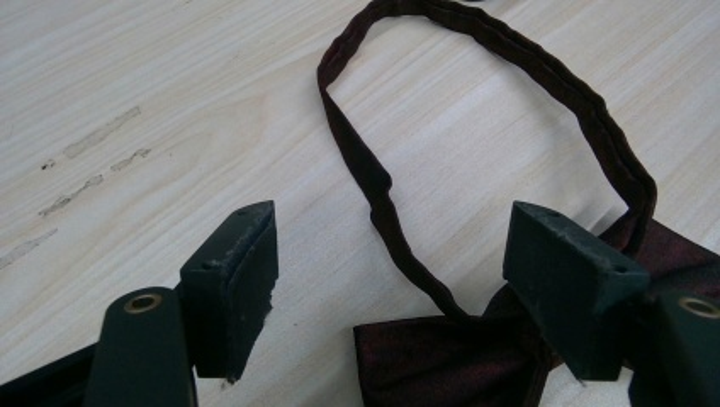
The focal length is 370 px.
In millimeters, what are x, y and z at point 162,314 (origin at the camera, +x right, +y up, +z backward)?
(-34, -19, -63)

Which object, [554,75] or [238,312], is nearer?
[238,312]

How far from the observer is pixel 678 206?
5.53 inches

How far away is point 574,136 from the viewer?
15.7 cm

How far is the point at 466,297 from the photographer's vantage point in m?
0.132

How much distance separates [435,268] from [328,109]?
85 millimetres

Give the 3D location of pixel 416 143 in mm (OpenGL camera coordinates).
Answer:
(25, 26, -160)

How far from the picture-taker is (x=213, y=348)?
0.231 ft

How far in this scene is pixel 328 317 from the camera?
0.433 feet

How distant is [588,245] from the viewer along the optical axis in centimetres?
7.4

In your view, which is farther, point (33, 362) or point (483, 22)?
point (483, 22)

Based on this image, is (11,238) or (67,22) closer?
(11,238)

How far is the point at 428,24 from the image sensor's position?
7.46 inches

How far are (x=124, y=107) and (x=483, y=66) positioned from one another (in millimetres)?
176

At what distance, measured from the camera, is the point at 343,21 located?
0.642ft

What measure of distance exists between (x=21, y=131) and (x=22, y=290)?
8.4cm

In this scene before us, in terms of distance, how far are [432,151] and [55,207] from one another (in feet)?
0.541
